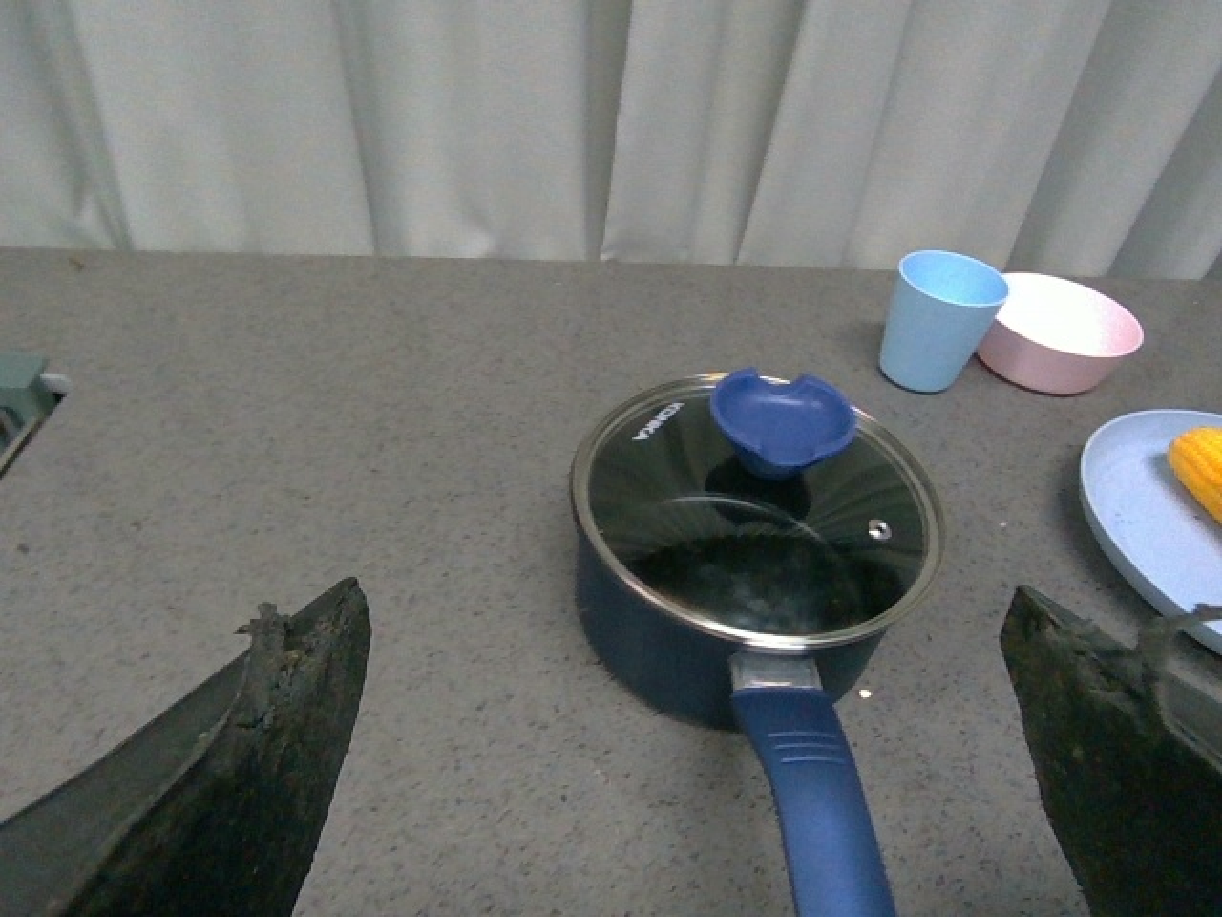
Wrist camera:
1. Let's figure out how wide the cup is.
[a] 6.5 cm
[b] 12.2 cm
[c] 22.8 cm
[d] 42.6 cm
[a]
2. How far does the cup extend at its longest?
[a] 10.4 cm
[b] 5.1 cm
[a]
3. Between the corn and the pot, which is further from where the shot was taken?
[a] the corn
[b] the pot
[a]
4. what depth is the blue plate seen at (1156, 533) at
[a] 46.1 cm
[b] 77.4 cm
[a]
5. Quick one: depth of the cup?
[a] 100.1 cm
[b] 53.2 cm
[b]
